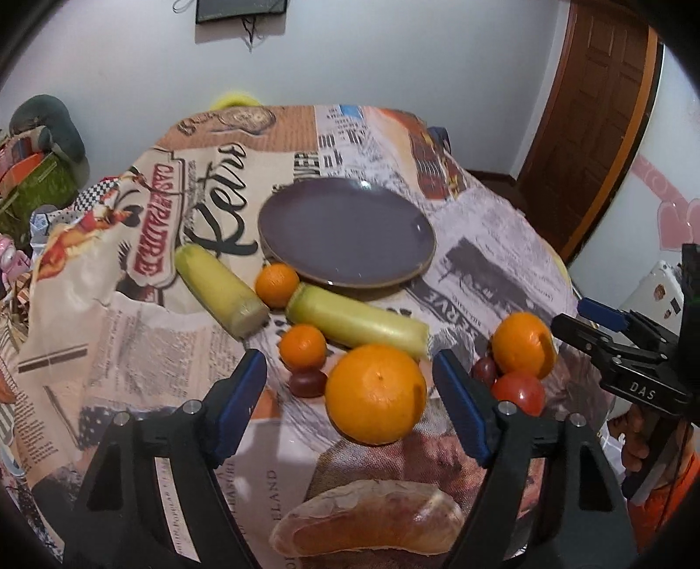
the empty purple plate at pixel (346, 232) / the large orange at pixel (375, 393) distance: 19.6 centimeters
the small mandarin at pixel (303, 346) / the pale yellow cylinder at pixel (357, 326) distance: 4.1 centimeters
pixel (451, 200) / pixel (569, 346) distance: 27.4 centimeters
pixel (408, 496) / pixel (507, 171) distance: 244.8 centimeters
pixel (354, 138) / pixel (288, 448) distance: 50.0 centimeters
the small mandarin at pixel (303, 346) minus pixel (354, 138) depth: -28.9 centimeters
